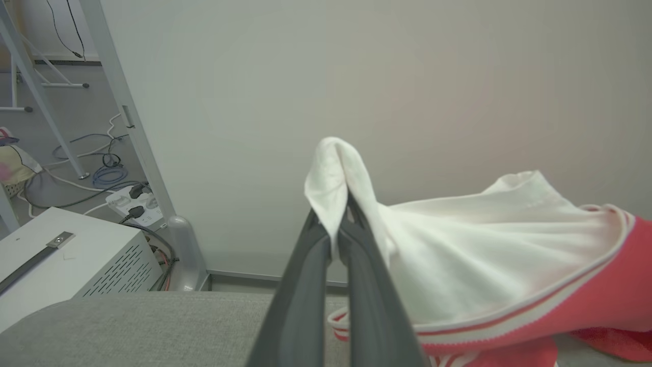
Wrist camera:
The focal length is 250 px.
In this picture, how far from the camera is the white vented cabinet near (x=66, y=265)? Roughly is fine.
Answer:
44 centimetres
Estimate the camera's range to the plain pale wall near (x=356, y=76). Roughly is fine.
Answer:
28 centimetres
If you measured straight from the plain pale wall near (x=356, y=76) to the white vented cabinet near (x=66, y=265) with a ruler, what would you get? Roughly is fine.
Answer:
61 centimetres
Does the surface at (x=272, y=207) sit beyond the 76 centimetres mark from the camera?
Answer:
no
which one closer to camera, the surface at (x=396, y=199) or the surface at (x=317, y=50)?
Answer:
the surface at (x=317, y=50)
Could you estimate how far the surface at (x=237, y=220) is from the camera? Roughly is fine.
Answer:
43 centimetres
